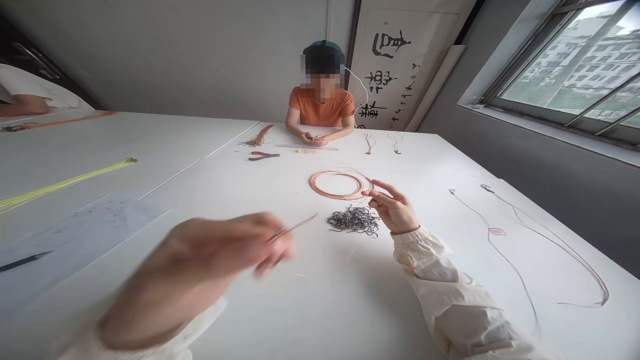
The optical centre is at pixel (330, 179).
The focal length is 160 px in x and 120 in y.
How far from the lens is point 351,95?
0.88 m

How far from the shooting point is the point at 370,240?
0.38 metres

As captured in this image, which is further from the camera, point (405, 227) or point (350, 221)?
point (350, 221)

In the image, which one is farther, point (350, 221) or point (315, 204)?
point (315, 204)

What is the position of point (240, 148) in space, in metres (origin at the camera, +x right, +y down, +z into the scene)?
(-0.411, -0.188, 0.722)

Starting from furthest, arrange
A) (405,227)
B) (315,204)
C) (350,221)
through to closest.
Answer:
(315,204), (350,221), (405,227)

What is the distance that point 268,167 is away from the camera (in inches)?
24.44

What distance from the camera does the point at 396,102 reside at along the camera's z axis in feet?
5.30

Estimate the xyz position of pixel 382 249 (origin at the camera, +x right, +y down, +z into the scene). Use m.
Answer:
(0.122, 0.213, 0.365)

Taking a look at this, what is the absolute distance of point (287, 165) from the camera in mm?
631

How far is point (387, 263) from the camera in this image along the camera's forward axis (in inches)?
13.48

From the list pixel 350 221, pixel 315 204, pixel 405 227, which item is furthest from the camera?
pixel 315 204

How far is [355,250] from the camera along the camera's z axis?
0.36 metres

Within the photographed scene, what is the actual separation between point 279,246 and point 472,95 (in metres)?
1.66

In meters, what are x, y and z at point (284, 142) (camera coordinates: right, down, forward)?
(-0.233, -0.253, 0.803)

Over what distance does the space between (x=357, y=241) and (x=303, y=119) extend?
0.99 meters

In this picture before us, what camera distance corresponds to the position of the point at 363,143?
864 millimetres

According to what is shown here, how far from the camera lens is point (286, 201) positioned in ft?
1.61

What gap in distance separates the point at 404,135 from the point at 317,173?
30.17 inches

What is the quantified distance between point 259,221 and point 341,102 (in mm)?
1018

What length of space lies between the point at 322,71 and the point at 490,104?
47.74 inches

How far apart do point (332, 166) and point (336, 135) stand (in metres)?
0.33
